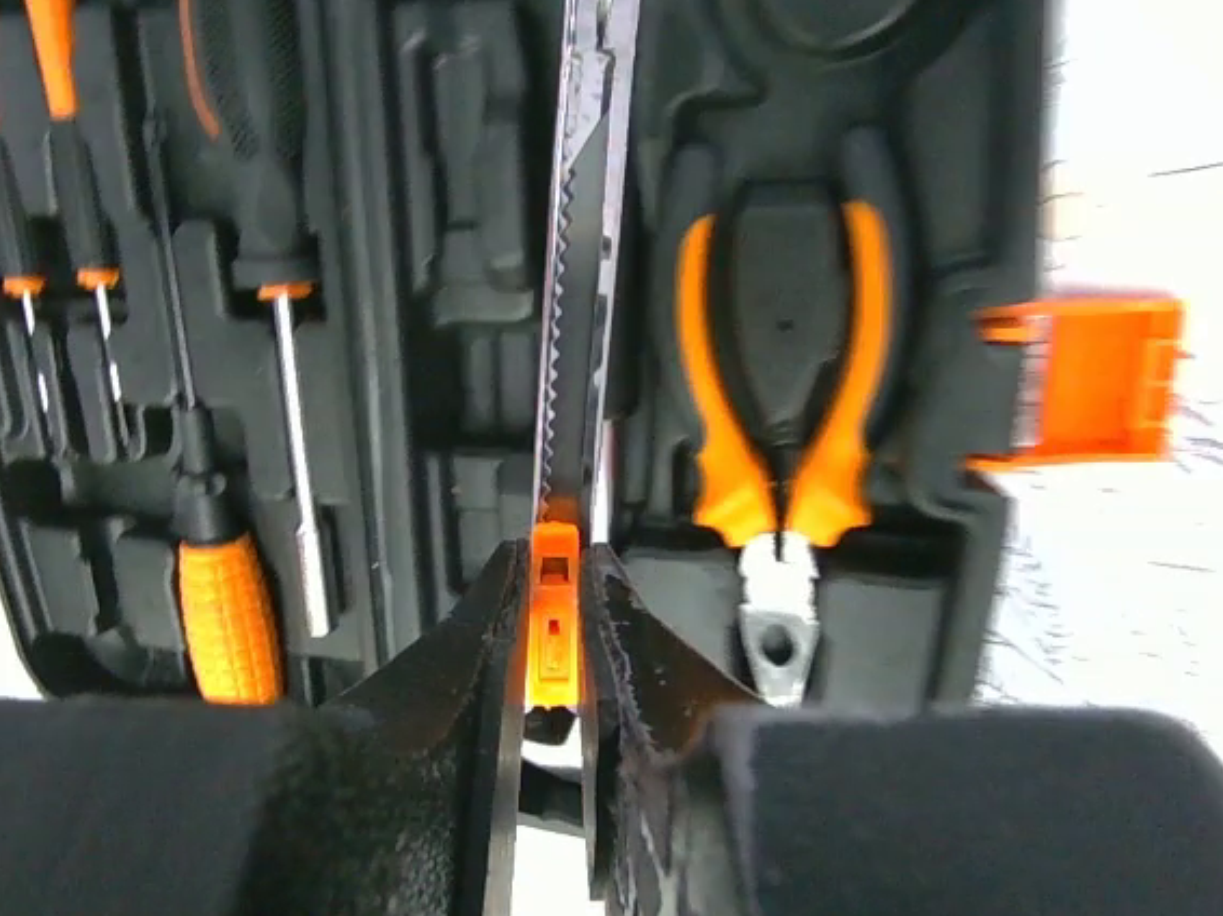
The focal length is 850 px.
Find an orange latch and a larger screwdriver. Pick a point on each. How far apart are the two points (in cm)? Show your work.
Orange latch: at (1100, 348), depth ≈ 18.6 cm
Larger screwdriver: at (236, 7), depth ≈ 19.4 cm
Difference across the image ≈ 21.1 cm
Depth difference = 19.4 − 18.6 = 0.8 cm
Straight-line distance = √(difference across the image² + depth difference²) = √(21.1² + 0.8²) = 21.1 cm
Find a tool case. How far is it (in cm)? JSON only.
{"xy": [783, 35], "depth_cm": 17.4}
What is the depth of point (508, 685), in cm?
10.3
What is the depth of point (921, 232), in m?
0.169
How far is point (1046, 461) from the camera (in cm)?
19.0
